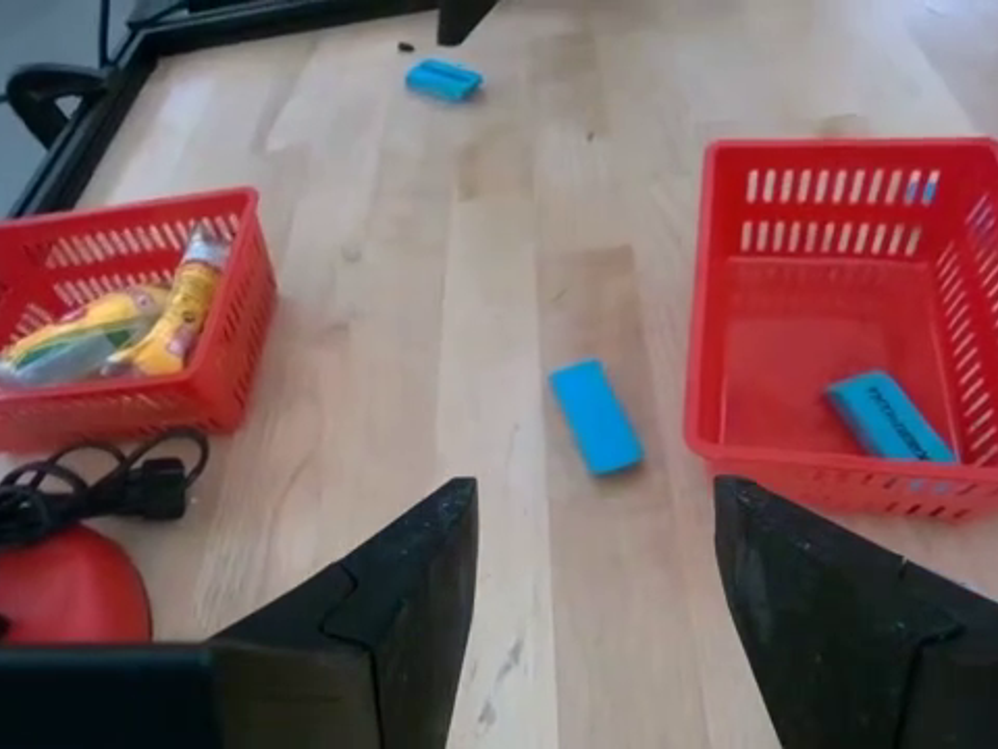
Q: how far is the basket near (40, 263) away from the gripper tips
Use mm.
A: 359 millimetres.
